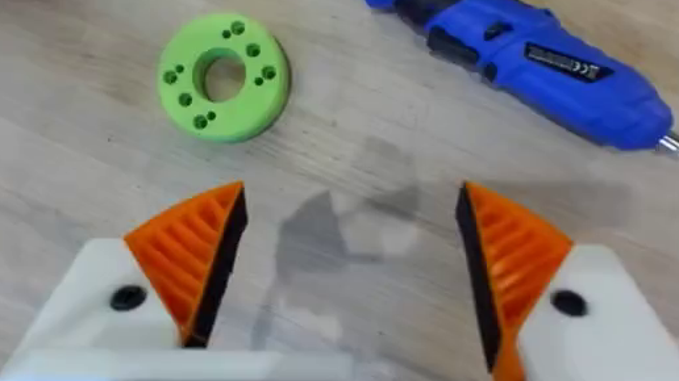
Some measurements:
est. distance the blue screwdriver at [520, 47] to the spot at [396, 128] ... 3.8 in
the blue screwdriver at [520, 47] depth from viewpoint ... 10.7 in
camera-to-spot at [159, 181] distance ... 13.7 in
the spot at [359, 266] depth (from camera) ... 13.1 in
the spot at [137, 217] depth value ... 13.8 in
